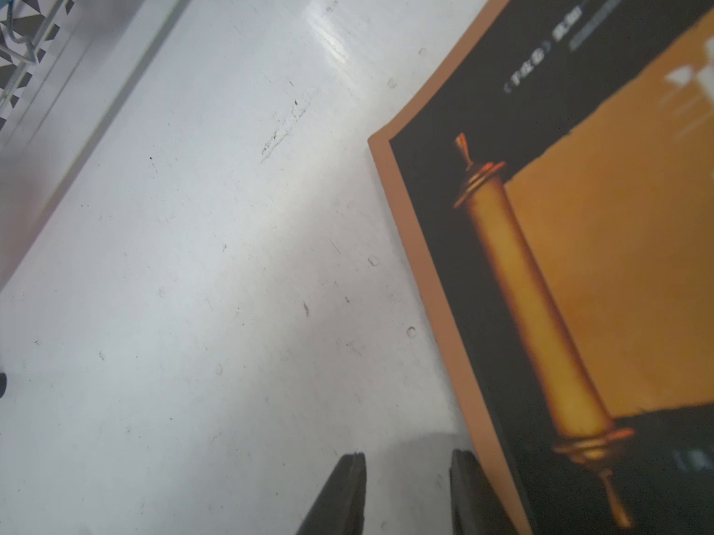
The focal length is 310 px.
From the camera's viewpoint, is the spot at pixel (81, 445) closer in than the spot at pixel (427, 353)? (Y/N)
N.
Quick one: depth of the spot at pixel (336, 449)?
116 mm.
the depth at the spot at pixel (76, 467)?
190 mm.
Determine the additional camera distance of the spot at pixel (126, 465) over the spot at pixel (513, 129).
77 mm.
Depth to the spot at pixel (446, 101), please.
109 mm.
